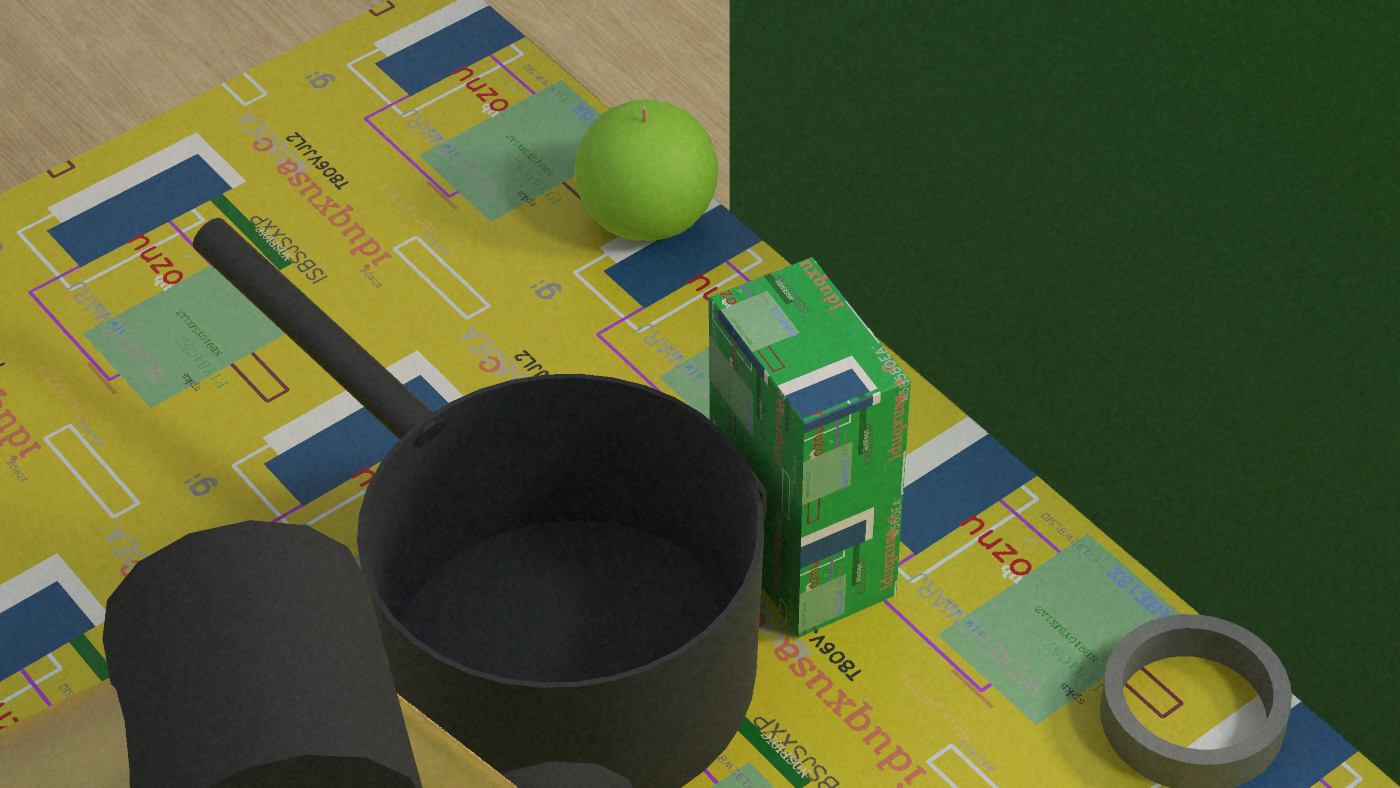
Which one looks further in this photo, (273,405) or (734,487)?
(273,405)

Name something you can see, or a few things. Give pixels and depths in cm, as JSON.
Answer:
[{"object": "box", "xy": [813, 439], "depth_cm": 140.9}, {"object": "pot", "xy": [548, 555], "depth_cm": 155.6}]

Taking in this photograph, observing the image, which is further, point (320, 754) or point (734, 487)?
point (734, 487)

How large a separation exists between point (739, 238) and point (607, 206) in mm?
90

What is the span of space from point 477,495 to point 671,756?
192 mm

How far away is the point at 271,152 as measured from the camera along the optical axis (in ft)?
5.827

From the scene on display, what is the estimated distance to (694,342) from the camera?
166.6 centimetres

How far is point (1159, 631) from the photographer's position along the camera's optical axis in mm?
1494

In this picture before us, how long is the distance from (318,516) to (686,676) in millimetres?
285

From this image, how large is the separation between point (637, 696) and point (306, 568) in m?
0.335

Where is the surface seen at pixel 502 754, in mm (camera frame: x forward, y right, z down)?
(1411, -96, 175)

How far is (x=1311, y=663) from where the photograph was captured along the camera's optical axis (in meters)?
1.926

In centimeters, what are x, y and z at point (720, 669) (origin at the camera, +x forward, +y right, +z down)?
(141.6, 1.0, 13.4)

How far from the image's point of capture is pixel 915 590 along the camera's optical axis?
5.064ft

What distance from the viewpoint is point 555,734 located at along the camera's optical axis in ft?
4.561

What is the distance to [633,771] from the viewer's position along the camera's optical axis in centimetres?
142.6

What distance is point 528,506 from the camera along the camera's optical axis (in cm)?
156.0

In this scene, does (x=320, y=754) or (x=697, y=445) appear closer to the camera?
(x=320, y=754)
